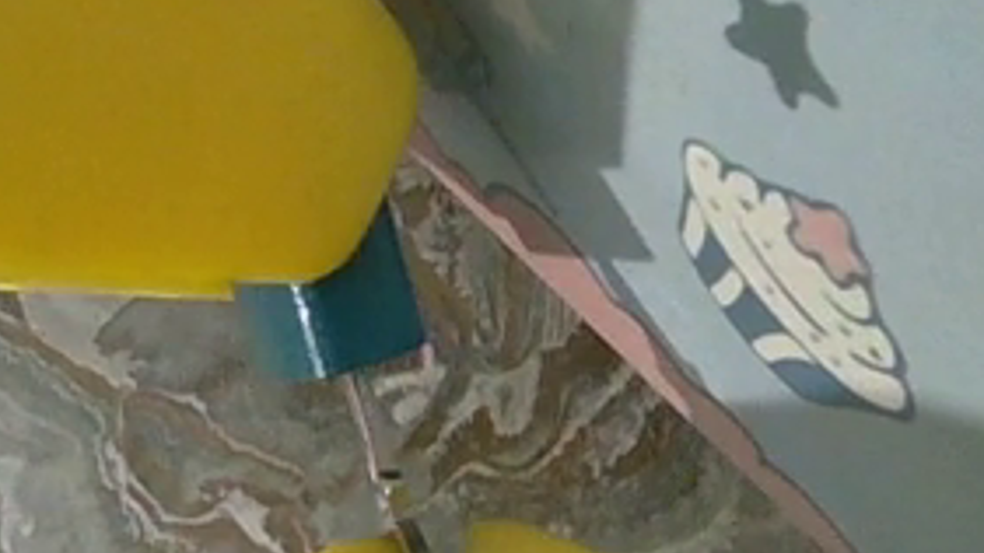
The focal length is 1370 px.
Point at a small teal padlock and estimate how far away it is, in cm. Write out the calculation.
Pixel: (337, 302)
Opposite edges: (255, 344), (408, 274)
Apparent size = sqrt((408 - 255)^2 + (344 - 274)^2) = 168 px
True size: about 1.1 cm
Depth = focal length * true size / apparent size = 1370 * 1.1 / 168 = 9.0 cm
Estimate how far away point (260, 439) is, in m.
0.157
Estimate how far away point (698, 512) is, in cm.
13.0
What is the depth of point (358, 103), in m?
0.081
